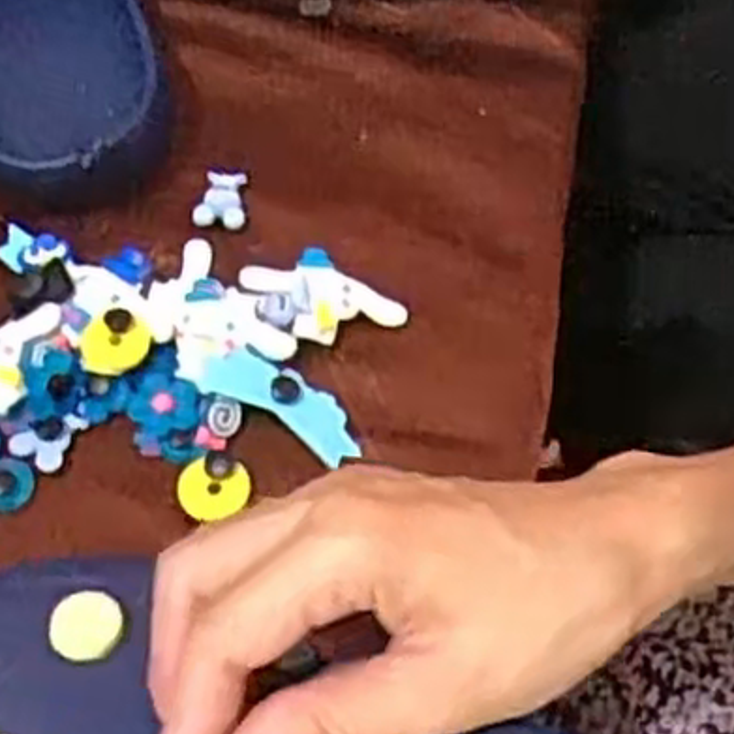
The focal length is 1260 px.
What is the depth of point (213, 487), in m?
0.435
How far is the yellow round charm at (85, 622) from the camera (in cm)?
36.1
